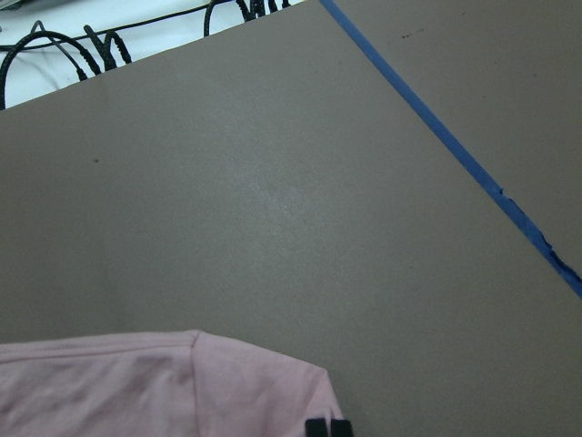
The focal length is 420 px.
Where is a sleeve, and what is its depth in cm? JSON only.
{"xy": [255, 391], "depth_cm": 20.6}
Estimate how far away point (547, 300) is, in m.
0.229
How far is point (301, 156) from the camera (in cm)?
28.1
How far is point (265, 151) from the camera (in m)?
0.283
